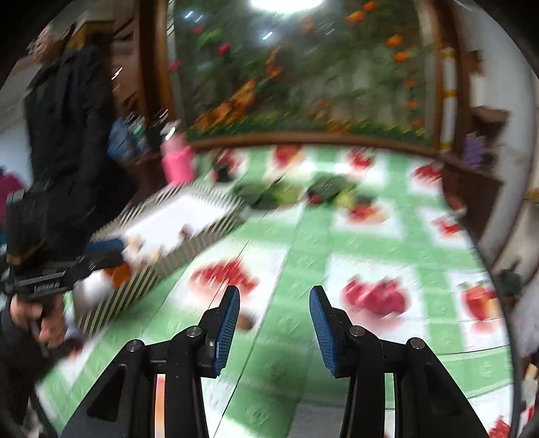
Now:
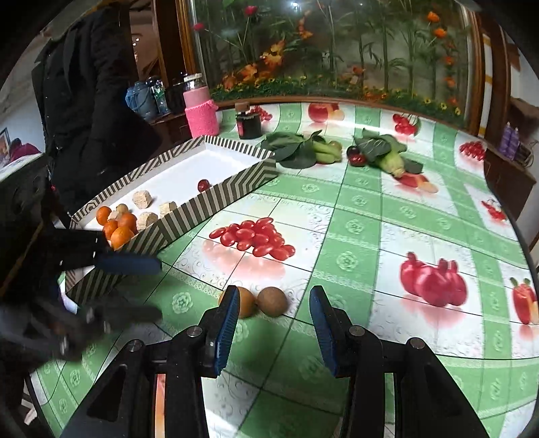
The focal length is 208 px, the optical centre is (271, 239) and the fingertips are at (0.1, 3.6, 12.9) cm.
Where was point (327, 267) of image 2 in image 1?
[284, 293]
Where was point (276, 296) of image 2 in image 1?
[244, 316]
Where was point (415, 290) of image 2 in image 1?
[357, 306]
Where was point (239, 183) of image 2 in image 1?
[213, 230]
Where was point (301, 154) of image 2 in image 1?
[265, 200]
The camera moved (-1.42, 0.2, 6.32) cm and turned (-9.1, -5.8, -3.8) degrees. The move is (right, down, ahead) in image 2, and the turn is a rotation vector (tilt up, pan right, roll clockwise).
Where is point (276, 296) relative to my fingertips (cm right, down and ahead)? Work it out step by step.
Same point in image 1: (244, 316)
Lens distortion: too large to triangulate
Depth ≈ 14.8 cm
Right of the camera = (x − centre x) × depth ÷ focal length = (276 − 271) × 14.8 ÷ 208 = 0.4 cm
Down from the camera = (y − centre y) × depth ÷ focal length = (296 − 239) × 14.8 ÷ 208 = 4.1 cm
From the fingertips = (right, down, depth) − fingertips = (0.4, 4.1, 14.8) − (0.1, 3.6, 12.9) = (0.3, 0.5, 1.9) cm
Is that point where the fingertips would close? no
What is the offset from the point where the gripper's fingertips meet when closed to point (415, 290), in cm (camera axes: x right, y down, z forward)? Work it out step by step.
Same point in image 1: (357, 306)
Lens distortion: too large to triangulate
Depth ≈ 15.3 cm
Right of the camera ≈ 13.3 cm
Down from the camera ≈ 4.7 cm
From the fingertips = (right, down, depth) − fingertips = (13.3, 4.7, 15.3) − (0.1, 3.6, 12.9) = (13.2, 1.1, 2.4) cm
Is that point where the fingertips would close? no
